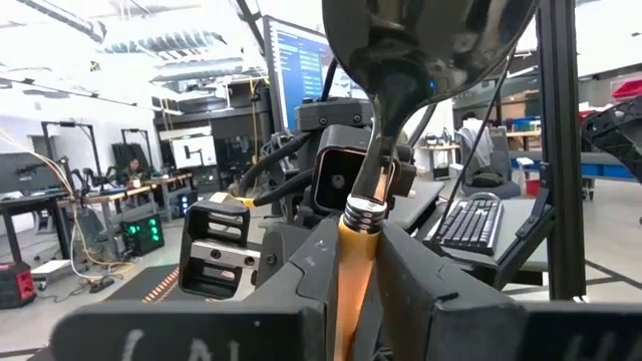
point (x=127, y=227) depth:
4.34 m
point (x=434, y=47) depth:
0.09 m
point (x=100, y=236) depth:
4.26 m
point (x=329, y=183) depth:
0.19 m
point (x=35, y=334) depth:
2.56 m
